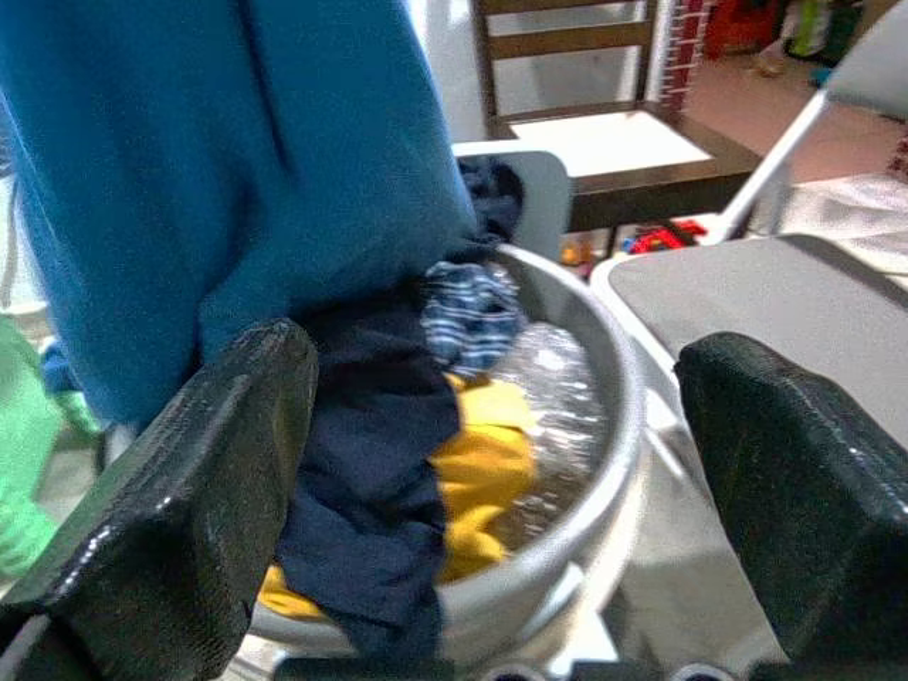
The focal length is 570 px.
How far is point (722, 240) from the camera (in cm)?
84.4
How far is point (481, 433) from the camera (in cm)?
29.7
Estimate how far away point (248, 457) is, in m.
0.074
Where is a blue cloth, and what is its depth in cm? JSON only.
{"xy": [474, 319], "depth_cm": 35.8}
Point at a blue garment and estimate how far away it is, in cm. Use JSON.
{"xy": [361, 546], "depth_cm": 24.7}
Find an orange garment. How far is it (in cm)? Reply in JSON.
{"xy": [484, 467], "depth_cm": 29.5}
